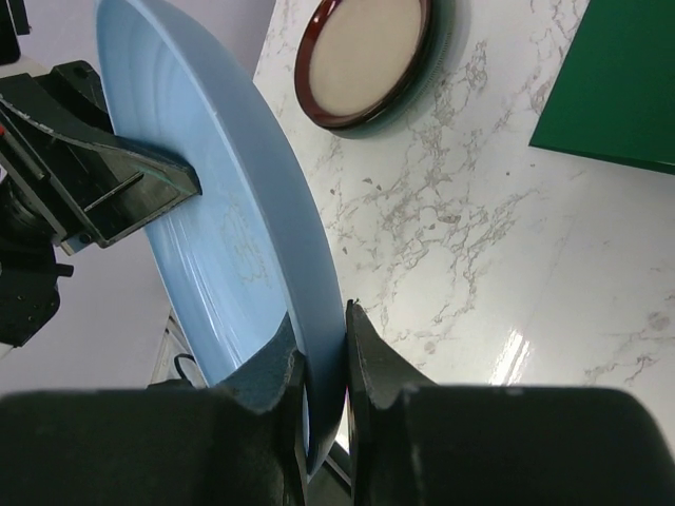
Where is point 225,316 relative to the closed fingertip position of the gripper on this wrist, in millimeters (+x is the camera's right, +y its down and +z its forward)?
(-60, 15, 83)

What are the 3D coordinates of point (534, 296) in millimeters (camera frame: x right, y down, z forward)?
(175, 38, 361)

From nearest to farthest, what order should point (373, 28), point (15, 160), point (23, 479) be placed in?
1. point (23, 479)
2. point (15, 160)
3. point (373, 28)

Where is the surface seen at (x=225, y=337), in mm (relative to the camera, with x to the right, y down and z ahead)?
(-63, 48, 236)

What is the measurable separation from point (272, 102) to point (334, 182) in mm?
222

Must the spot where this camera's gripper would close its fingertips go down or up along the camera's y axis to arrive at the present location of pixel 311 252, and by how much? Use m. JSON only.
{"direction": "up", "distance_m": 0.021}

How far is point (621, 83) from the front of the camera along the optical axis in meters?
0.316

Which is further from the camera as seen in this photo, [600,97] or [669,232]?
[600,97]

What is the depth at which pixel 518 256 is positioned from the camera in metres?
0.374

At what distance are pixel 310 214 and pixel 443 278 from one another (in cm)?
34.0

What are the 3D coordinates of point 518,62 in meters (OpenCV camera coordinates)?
(0.176, -0.184, 0.394)

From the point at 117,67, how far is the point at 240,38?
2.139 ft

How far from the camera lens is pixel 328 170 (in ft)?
1.852

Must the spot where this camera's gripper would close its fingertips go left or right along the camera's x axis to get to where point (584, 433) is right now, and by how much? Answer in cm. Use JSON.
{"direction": "right", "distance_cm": 2.2}

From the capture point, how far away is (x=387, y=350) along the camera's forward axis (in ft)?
0.323

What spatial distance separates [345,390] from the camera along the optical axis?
116 mm

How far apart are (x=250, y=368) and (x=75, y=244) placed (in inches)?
8.51

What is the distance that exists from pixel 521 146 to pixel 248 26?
58.4cm

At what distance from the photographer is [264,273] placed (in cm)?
18.5

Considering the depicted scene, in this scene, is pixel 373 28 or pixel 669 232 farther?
pixel 373 28

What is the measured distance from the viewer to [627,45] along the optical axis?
31.8 centimetres

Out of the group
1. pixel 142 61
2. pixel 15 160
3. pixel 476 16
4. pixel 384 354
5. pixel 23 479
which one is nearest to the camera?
pixel 23 479

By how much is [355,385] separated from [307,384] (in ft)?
0.078

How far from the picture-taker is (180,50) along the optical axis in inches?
3.77

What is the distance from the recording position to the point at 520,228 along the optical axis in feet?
1.234

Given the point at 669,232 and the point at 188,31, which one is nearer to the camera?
the point at 188,31

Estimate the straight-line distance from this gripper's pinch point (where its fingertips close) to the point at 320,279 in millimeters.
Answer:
45
